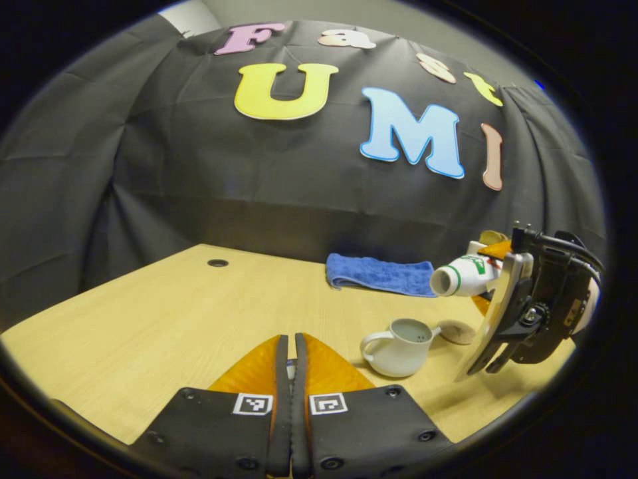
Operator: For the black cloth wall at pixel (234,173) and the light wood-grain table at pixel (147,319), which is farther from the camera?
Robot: the black cloth wall
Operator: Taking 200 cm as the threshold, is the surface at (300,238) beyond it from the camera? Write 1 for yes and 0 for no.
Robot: 0
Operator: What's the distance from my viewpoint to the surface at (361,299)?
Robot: approx. 46.3 cm
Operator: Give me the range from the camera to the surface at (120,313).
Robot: approx. 20.4 cm
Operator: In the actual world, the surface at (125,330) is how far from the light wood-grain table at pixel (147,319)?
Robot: approx. 4.8 cm
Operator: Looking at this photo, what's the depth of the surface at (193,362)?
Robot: approx. 17.9 cm
